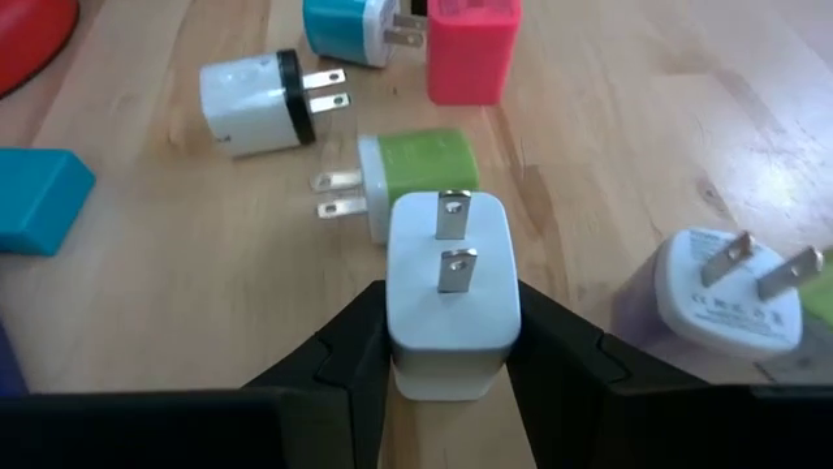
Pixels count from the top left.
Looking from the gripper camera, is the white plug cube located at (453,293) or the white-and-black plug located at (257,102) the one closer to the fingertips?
white plug cube
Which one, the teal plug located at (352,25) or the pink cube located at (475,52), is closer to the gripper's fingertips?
pink cube
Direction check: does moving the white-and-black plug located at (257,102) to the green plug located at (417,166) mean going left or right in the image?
right
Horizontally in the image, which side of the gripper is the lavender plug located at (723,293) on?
right
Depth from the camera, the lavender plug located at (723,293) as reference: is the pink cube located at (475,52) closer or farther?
farther
